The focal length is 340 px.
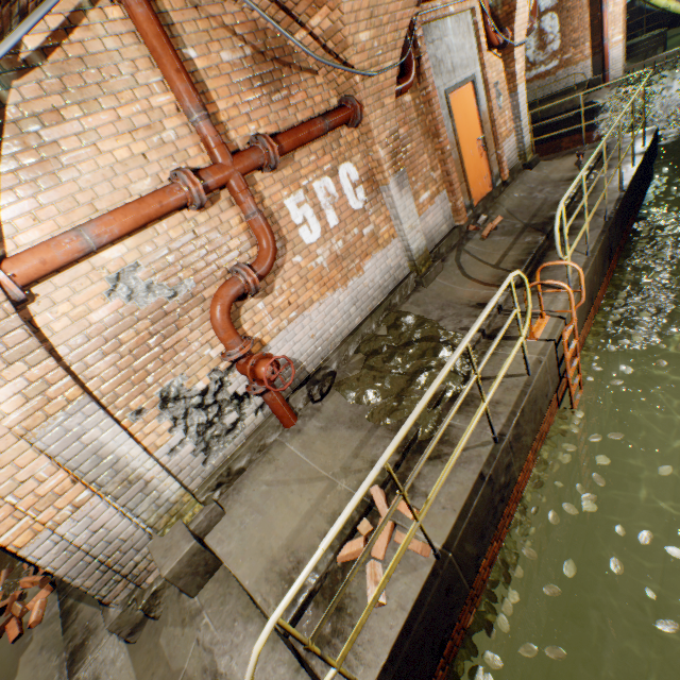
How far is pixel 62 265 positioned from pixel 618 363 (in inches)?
408

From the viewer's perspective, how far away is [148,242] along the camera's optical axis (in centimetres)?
314

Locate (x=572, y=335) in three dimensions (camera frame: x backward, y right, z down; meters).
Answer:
(-4.75, 3.24, -0.07)

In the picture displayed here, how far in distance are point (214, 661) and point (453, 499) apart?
2323 mm

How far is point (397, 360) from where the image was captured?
4707 mm

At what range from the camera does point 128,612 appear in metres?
3.25

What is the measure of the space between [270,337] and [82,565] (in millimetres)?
2751

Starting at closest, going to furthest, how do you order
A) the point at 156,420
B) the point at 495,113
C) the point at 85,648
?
the point at 156,420 < the point at 85,648 < the point at 495,113

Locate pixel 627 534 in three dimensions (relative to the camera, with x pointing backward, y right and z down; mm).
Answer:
(-6133, 5184, 3517)

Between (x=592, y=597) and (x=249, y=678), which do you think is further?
(x=592, y=597)

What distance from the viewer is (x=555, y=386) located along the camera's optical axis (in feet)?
14.4

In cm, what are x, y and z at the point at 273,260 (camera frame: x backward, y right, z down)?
(-385, -75, -90)

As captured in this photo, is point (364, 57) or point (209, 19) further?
point (364, 57)

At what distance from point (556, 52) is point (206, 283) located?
18049mm

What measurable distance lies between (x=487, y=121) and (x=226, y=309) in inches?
276

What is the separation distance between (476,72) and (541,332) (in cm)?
559

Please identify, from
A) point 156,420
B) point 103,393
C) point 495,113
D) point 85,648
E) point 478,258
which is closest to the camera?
point 103,393

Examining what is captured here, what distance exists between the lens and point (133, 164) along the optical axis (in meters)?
3.01

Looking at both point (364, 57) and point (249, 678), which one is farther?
point (364, 57)

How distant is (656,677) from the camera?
490 cm

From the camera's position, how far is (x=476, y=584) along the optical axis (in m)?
3.38

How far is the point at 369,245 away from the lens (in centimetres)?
514

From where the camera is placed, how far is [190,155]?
3.33 m
